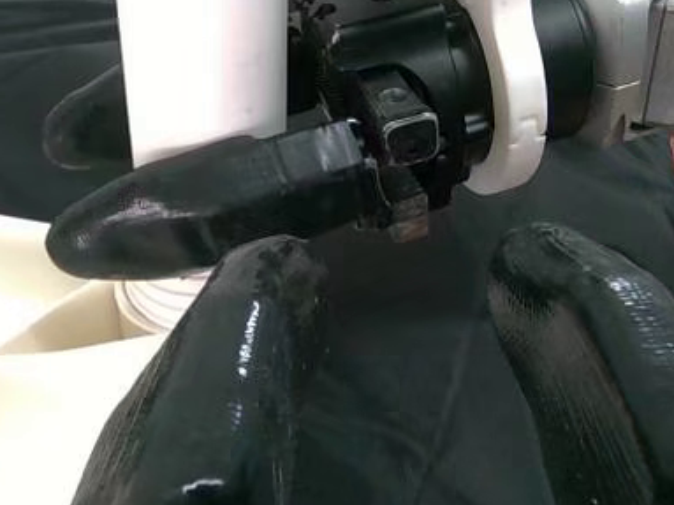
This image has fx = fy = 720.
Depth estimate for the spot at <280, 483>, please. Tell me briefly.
The camera depth at the spot at <280, 483> is 6.8 cm.
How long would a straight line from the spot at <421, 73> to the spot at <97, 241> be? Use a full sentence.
The actual distance between the spot at <421, 73> and the spot at <97, 241> is close to 7.7 cm.
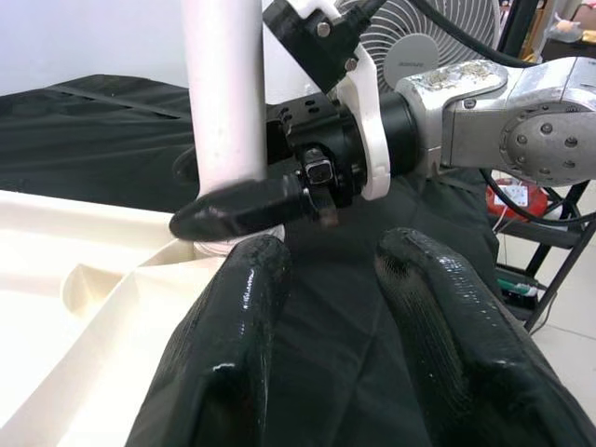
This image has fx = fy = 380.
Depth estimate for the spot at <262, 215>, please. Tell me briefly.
The camera depth at the spot at <262, 215> is 17.1 cm.
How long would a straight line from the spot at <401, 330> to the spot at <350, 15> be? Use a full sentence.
The actual distance between the spot at <401, 330> and the spot at <350, 15> is close to 12.3 cm.
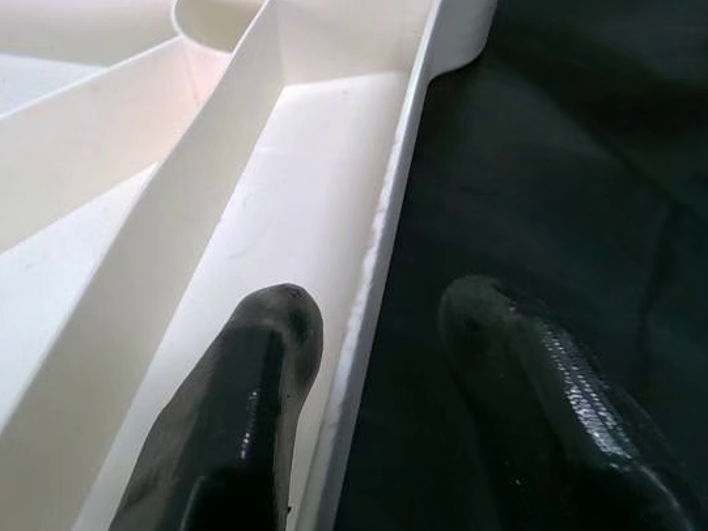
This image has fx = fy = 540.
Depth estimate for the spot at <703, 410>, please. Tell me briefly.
The camera depth at the spot at <703, 410> is 13.5 cm.
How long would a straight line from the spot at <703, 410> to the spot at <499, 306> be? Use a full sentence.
The actual distance between the spot at <703, 410> and the spot at <499, 306> is close to 8.8 cm.
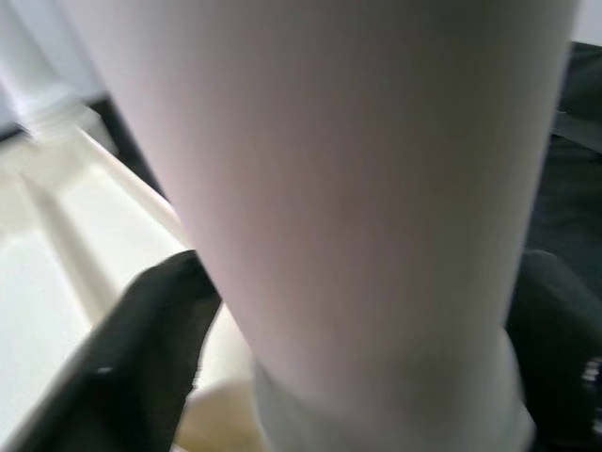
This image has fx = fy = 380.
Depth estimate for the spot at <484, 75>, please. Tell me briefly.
The camera depth at the spot at <484, 75> is 4.0 cm.
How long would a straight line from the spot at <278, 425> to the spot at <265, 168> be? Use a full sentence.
The actual distance between the spot at <278, 425> and the spot at <265, 168> is close to 4.9 cm.
